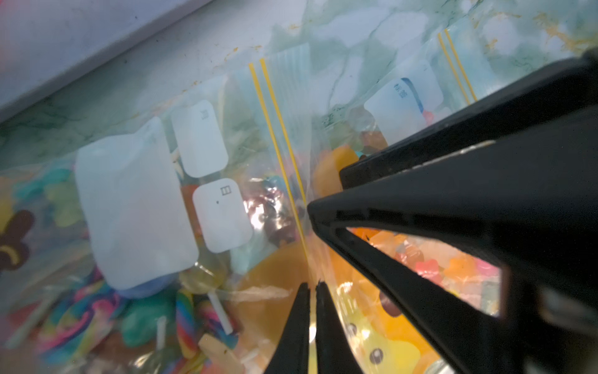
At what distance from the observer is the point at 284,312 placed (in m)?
0.098

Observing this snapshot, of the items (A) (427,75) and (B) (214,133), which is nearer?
(B) (214,133)

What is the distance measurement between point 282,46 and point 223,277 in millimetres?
118

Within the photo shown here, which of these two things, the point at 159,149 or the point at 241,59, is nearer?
the point at 159,149

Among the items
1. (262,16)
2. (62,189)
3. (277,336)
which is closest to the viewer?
(62,189)

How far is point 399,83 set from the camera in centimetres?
11.6

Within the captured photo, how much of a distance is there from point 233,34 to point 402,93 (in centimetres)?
9.9

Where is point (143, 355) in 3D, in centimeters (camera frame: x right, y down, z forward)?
(-6.7, 6.8, 8.4)

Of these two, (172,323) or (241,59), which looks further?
(241,59)

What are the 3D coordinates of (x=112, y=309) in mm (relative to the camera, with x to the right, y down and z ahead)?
(-75, 48, 80)

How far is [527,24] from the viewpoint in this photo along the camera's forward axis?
15.9cm

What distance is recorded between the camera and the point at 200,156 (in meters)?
0.085

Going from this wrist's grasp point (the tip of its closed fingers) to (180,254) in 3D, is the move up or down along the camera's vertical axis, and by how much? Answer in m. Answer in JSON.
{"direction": "up", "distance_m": 0.021}

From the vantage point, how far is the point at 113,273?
7.7 centimetres

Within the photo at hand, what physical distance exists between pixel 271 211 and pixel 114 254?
59 millimetres

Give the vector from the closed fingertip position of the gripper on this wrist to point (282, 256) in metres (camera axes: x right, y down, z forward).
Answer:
(-0.012, -0.016, 0.001)

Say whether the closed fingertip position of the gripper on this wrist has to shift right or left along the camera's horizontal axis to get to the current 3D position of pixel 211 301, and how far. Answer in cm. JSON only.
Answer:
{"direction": "left", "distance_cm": 4.3}

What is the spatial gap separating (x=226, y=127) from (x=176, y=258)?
0.055m

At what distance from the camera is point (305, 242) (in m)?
0.099

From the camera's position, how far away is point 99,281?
0.257 ft

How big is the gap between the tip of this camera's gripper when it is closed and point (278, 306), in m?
0.016

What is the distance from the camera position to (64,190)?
76 millimetres

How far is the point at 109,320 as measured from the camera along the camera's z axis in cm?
8.0

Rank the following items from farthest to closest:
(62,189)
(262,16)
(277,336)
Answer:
(262,16)
(277,336)
(62,189)

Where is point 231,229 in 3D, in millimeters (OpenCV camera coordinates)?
(-33, 21, 89)

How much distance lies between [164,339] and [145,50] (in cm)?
12.8
